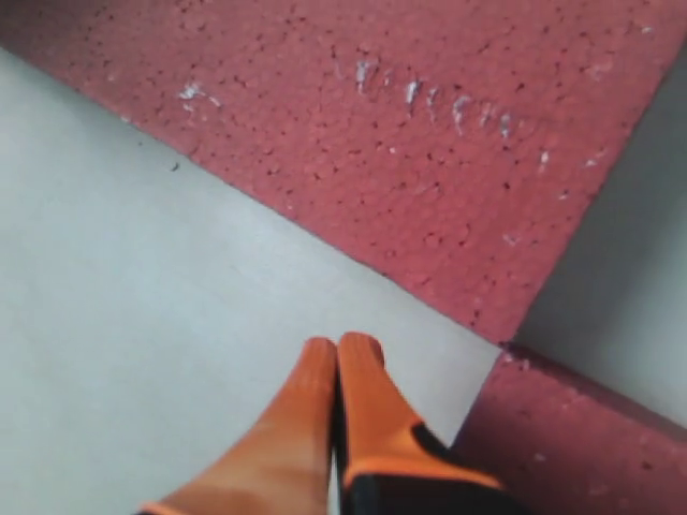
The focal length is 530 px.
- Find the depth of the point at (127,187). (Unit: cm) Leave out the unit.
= 21.7
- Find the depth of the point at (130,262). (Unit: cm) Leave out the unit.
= 21.3
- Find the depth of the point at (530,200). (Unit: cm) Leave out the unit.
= 12.1
